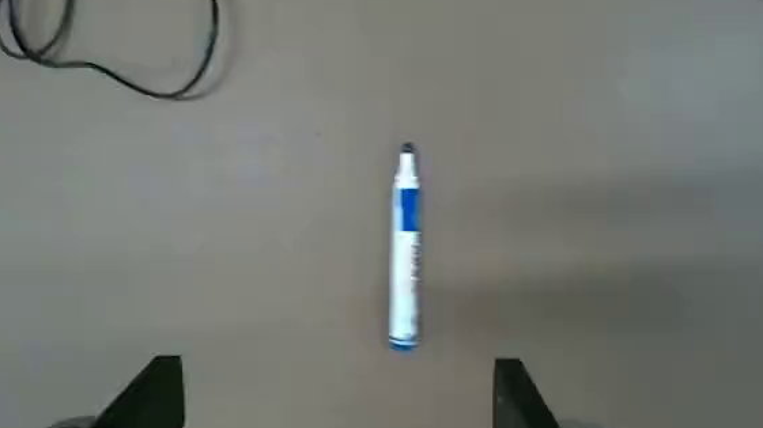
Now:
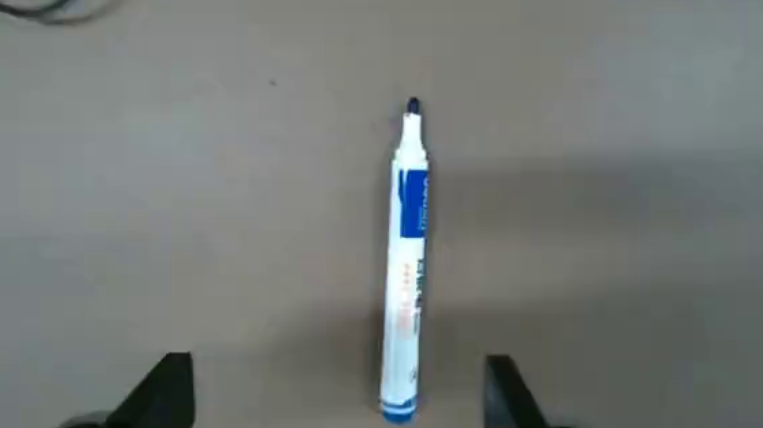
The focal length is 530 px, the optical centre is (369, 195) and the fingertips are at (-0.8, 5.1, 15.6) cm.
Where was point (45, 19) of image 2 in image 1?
[175, 98]
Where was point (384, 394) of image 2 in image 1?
[392, 332]
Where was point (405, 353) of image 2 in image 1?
[408, 306]
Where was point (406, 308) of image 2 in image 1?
[406, 276]
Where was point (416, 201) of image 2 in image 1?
[410, 209]
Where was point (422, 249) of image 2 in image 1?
[417, 239]
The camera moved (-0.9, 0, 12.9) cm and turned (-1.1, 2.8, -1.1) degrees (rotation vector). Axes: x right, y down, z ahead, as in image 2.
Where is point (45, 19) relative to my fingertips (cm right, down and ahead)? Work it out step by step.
In image 1: (175, 98)
Lens distortion: small
With the camera's turn undone = (175, 98) rotated by (1.1, -2.8, 1.1) degrees = (146, 81)
Shift in x = 146 - 45 = 101 px
Pixels from centre = 146 - 369 = -223 px
Depth = (focal length * move right - pixels from centre * move ahead) / shift = (530 * (-0.9) - (-223) * 12.9) / 101 = (-477 - (-2876.7)) / 101 = 2399.7 / 101 = 23.8 cm
Right of the camera: about -14.7 cm
Down from the camera: about -8.0 cm
From the fingertips = (right, down, depth) - fingertips = (-14.7, -8.0, 23.8) - (-0.8, 5.1, 15.6) = (-13.9, -13.1, 8.2) cm
Would closing now pinch that exact spot? no
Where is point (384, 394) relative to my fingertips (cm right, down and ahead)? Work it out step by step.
In image 1: (392, 332)
Lens distortion: small
With the camera's turn undone = (392, 332) rotated by (1.1, -2.8, 1.1) degrees = (364, 321)
Shift in y = 321 - 394 = -73 px
Pixels from centre = 321 - 195 = 126 px
Depth = (focal length * move down - pixels from centre * move ahead) / shift = (530 * 0 - 126 * 12.9) / (-73) = (0 - 1625.4) / (-73) = -1625.4 / (-73) = 22.3 cm
Right of the camera = (x - centre x) * depth / focal length = (384 - 369) * 22.3 / 530 = 0.6 cm
Down from the camera = (y - centre y) * depth / focal length = (394 - 195) * 22.3 / 530 = 8.4 cm
From the fingertips = (right, down, depth) - fingertips = (0.6, 8.4, 22.3) - (-0.8, 5.1, 15.6) = (1.4, 3.3, 6.7) cm
Would closing now pinch that exact spot? no
